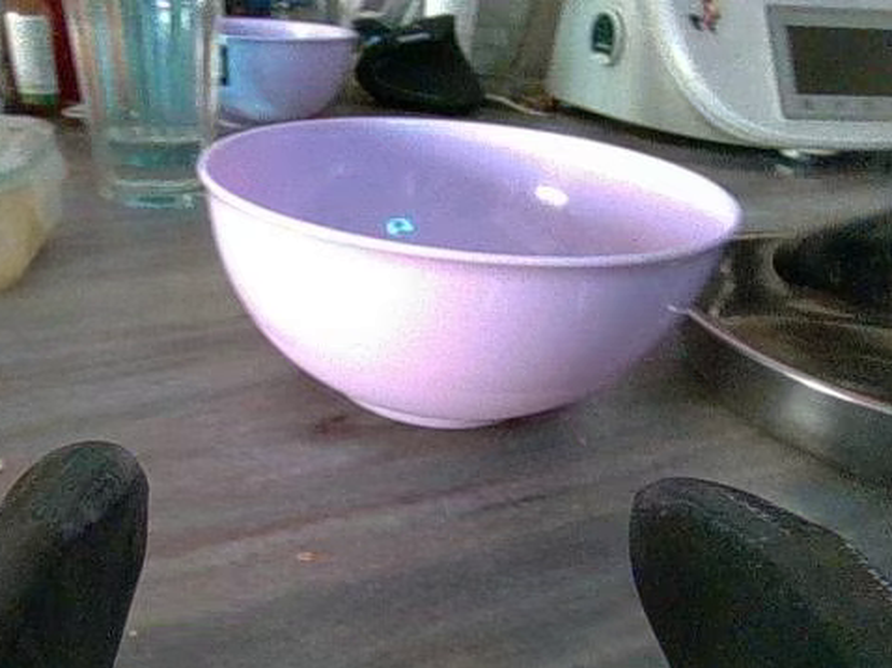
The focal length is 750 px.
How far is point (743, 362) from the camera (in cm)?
22.3
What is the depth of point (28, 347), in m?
0.24
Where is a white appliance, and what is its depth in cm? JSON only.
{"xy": [760, 64], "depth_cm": 50.7}
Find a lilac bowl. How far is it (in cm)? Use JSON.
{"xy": [461, 262], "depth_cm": 15.1}
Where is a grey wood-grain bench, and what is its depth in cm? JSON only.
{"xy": [295, 618], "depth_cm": 15.3}
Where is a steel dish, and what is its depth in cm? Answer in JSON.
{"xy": [835, 392], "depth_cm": 20.4}
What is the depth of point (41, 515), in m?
0.08
